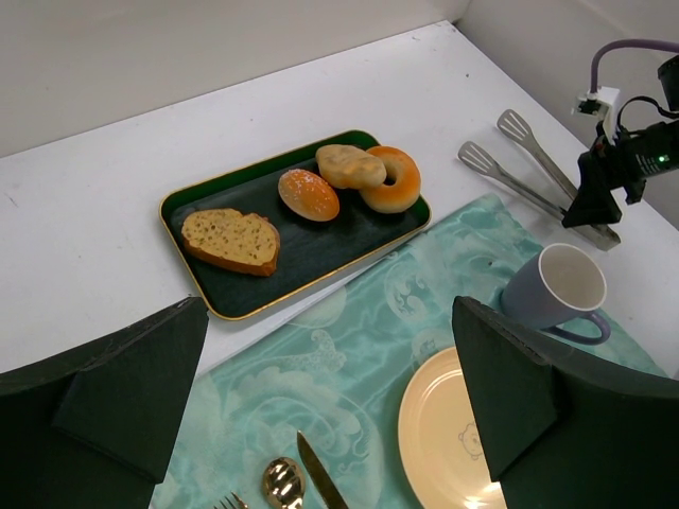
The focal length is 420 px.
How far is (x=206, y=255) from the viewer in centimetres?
46.1

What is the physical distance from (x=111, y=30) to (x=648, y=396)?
22.04 inches

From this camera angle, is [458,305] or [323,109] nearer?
[458,305]

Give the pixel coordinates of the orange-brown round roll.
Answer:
(309,194)

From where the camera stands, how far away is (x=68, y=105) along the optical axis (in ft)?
1.599

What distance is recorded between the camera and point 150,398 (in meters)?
0.111

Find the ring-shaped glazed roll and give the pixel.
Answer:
(394, 181)

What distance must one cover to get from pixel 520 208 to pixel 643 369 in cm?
26.6

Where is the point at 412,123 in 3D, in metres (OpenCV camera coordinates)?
(0.111, -0.218, 0.660)

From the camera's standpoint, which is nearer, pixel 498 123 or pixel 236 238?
pixel 236 238

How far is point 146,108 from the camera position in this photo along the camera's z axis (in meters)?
0.559

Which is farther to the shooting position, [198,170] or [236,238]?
[198,170]

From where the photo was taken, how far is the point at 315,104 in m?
0.635

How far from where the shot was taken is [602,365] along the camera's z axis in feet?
0.268

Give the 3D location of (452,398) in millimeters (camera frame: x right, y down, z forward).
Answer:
(122, 152, 458)

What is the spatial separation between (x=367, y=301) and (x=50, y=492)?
0.423 m

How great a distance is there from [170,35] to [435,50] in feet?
1.582

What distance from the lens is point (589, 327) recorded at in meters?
0.539

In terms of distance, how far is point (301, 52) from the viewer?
25.62 inches
